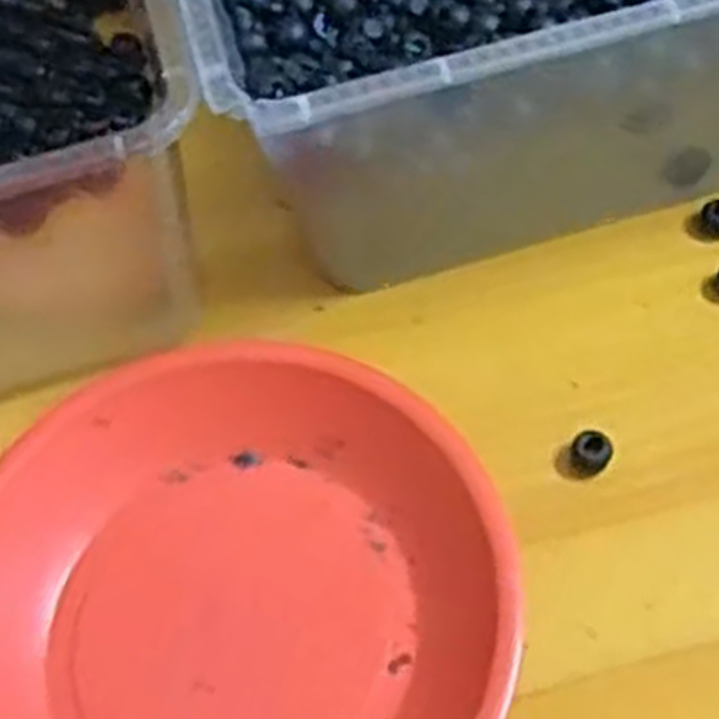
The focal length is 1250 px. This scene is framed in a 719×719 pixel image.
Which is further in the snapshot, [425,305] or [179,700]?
[425,305]

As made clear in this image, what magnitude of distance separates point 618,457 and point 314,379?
11.7 cm

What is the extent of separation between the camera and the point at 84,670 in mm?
443

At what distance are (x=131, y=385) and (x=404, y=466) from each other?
0.351ft

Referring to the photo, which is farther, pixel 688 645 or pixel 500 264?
pixel 500 264

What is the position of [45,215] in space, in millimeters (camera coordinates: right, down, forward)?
(-133, -62, 542)

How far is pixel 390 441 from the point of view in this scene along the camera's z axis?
18.01 inches

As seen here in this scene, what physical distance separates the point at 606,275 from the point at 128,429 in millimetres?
197

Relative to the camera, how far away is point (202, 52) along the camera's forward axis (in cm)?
39.1

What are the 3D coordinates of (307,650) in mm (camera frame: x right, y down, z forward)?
(-17, 99, 443)

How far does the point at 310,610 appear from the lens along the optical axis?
45.1 cm

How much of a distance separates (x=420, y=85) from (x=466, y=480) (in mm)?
138

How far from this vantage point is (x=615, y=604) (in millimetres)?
435

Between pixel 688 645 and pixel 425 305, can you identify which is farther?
pixel 425 305

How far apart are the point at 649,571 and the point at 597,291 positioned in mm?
119

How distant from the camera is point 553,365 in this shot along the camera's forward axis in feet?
1.59

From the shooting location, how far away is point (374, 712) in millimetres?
427

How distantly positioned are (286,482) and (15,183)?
160mm

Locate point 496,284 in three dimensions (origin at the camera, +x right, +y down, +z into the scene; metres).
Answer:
(0.057, -0.031, 0.510)

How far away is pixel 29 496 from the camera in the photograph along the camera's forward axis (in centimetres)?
46.2

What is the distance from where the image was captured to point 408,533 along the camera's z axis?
17.77 inches
